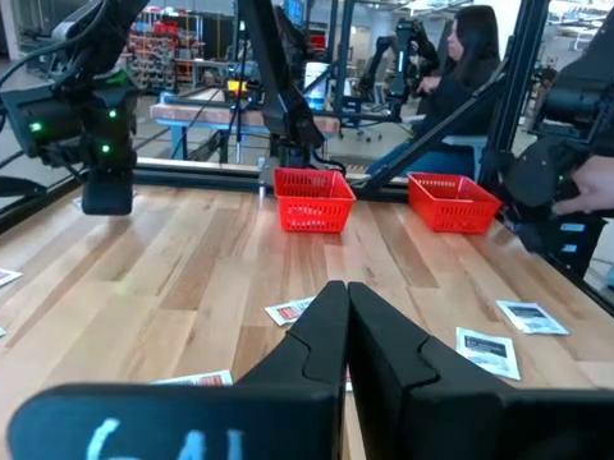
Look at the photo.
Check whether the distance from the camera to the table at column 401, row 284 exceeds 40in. No
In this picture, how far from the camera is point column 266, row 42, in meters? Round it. About 0.62m
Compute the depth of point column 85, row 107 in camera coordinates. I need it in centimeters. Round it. About 50cm
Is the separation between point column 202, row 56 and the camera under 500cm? Yes
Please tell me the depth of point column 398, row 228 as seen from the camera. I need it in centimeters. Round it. About 65cm
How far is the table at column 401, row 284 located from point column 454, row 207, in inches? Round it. About 8in
